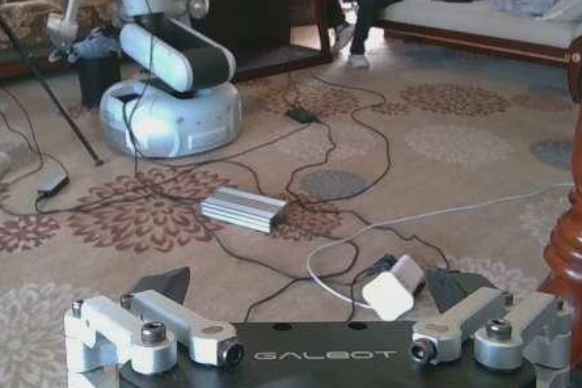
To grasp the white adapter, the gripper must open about 0.10 m.
